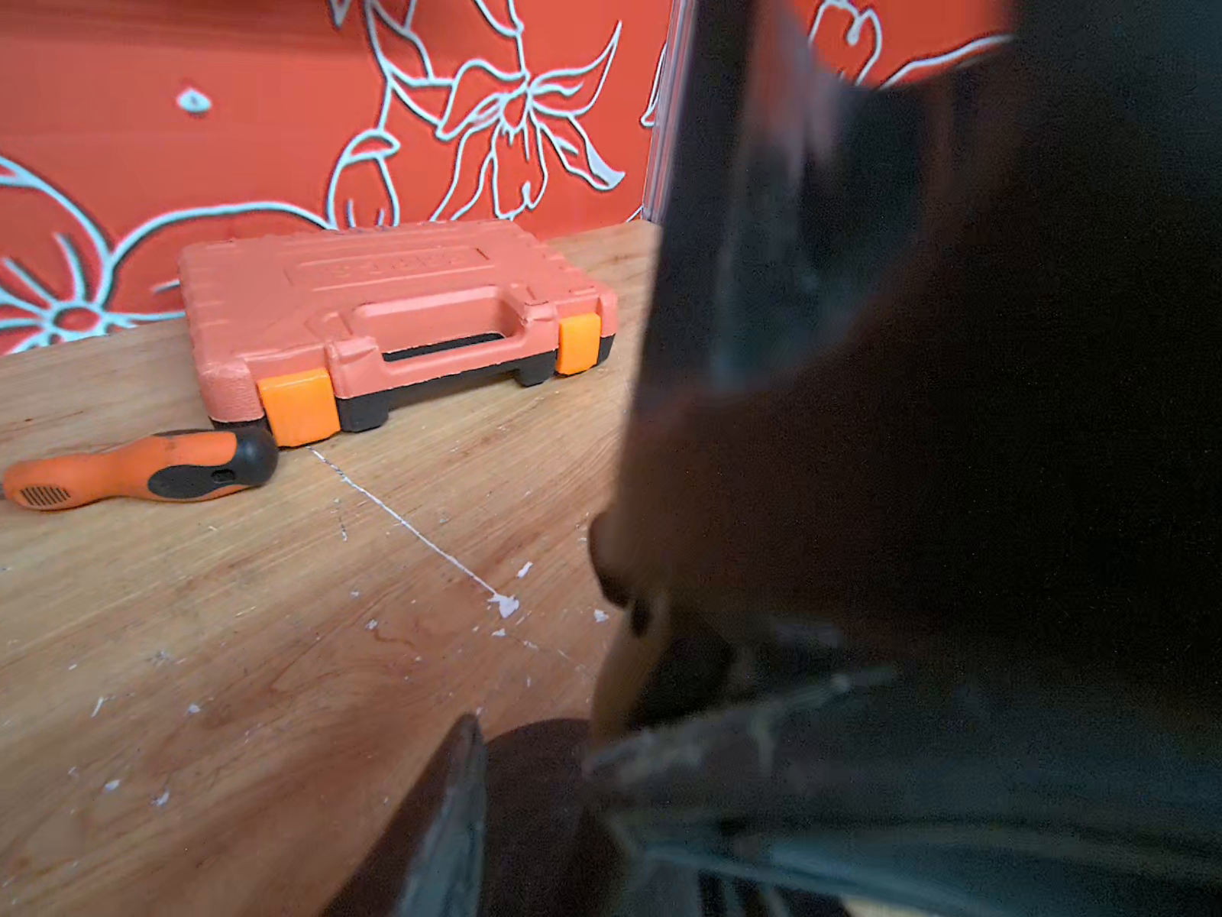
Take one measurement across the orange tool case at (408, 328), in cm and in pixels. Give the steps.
Physical size ≈ 25.9 cm
Opposite edges: (193, 350), (615, 307)
Size in the image = √((615 - 193)² + (350 - 307)²) = 424 px
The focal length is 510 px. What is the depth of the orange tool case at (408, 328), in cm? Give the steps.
Distance from the camera = focal length · physical size / size in the image = 510 · 25.9 / 424 = 31.2 cm
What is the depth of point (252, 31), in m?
0.39
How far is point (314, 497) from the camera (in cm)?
27.5
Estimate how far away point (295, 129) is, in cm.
43.8
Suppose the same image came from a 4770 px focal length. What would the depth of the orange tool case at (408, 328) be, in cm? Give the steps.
Distance from the camera = focal length · physical size / size in the image = 4770 · 25.9 / 424 = 291.4 cm
